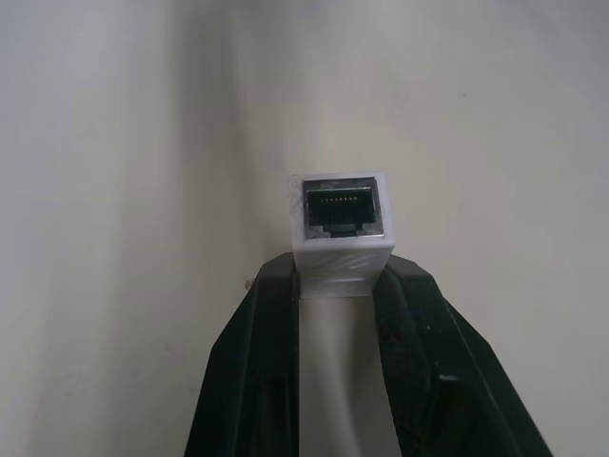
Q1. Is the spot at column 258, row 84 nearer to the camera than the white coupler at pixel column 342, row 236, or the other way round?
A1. The white coupler at pixel column 342, row 236

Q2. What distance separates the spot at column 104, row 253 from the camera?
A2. 10.8 centimeters

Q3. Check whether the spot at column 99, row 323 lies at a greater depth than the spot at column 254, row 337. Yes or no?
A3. Yes

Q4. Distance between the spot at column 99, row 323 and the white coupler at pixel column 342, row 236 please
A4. 6.8 centimeters

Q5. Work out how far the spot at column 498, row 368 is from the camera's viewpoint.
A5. 6.1 centimeters

